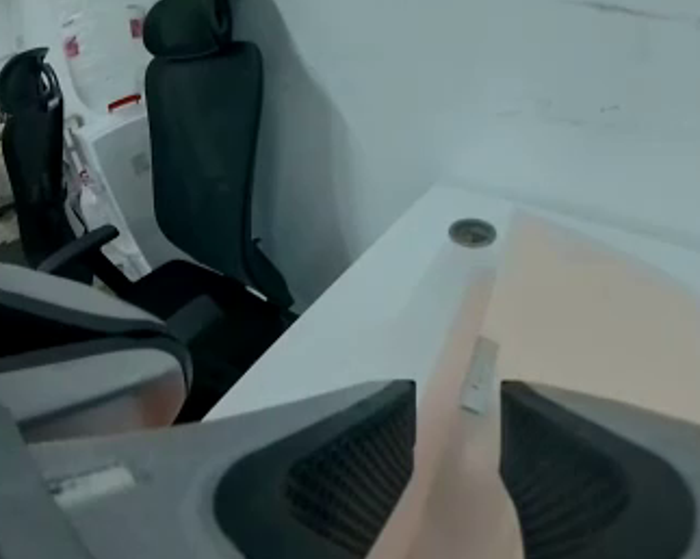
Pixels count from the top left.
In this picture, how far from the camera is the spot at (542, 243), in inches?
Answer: 15.2 in
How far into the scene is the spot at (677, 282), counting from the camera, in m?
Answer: 0.288 m
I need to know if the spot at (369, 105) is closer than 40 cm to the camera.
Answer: no
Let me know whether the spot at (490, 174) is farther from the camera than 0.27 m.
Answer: yes
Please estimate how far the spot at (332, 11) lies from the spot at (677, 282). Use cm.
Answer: 68.8 cm
